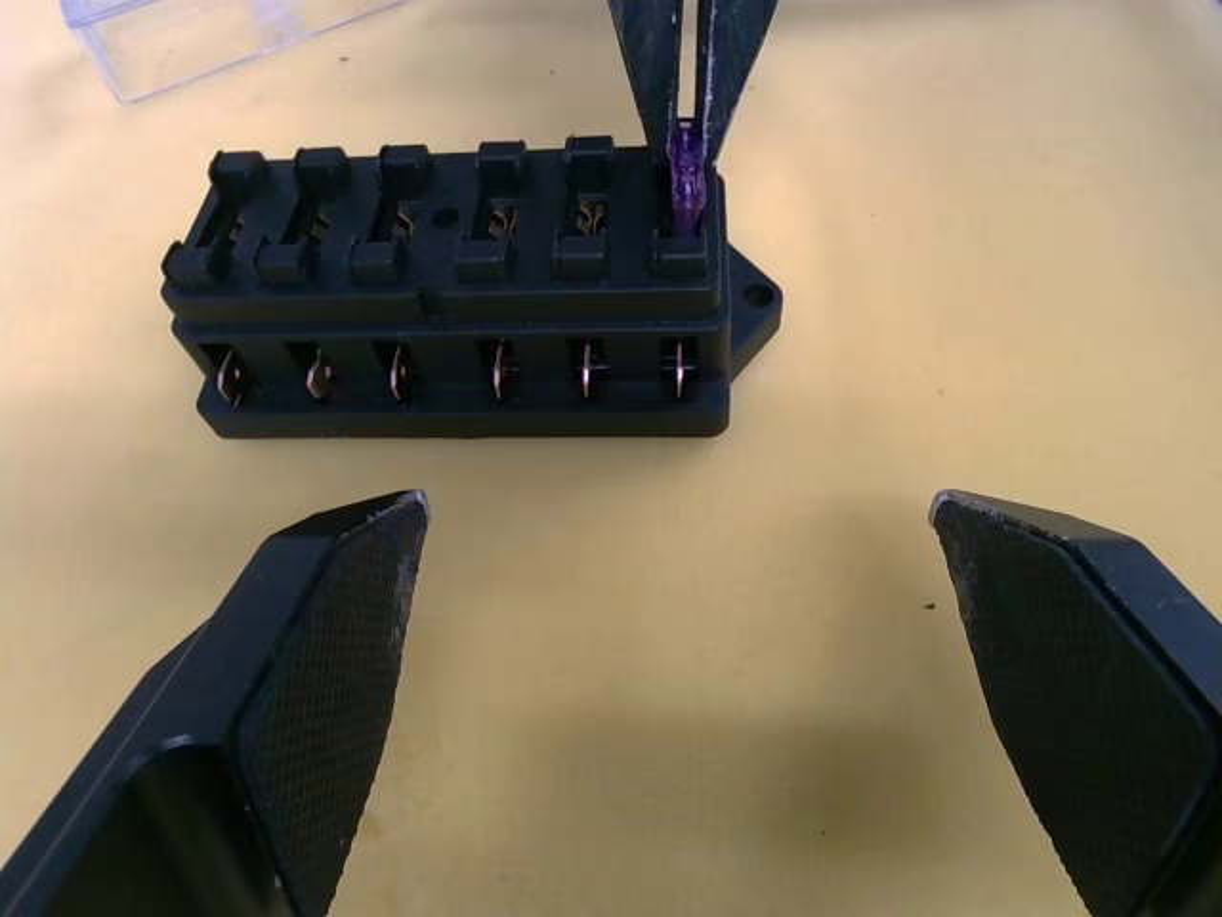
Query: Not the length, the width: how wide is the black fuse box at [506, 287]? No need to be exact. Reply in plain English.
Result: 0.05 metres, roughly.
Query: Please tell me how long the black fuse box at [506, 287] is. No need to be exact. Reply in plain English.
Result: Estimated 0.10 metres.
